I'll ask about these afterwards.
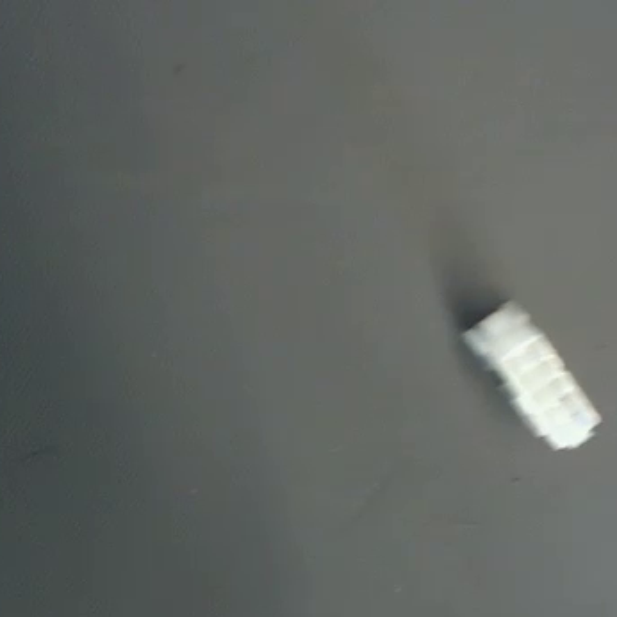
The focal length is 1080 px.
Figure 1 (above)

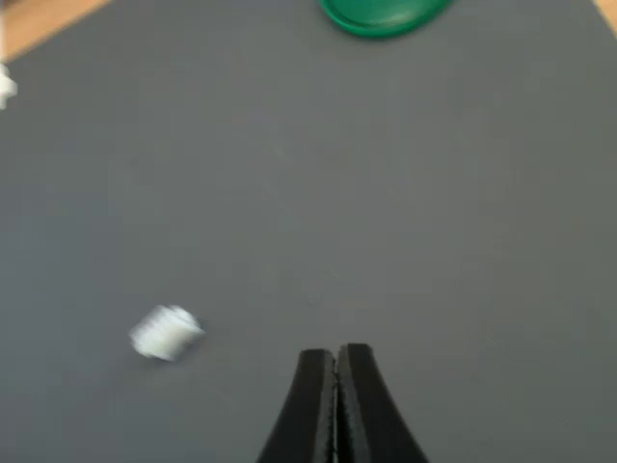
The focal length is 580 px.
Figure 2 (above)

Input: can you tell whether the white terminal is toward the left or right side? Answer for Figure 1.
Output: right
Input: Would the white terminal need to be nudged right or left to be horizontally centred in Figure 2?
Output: right
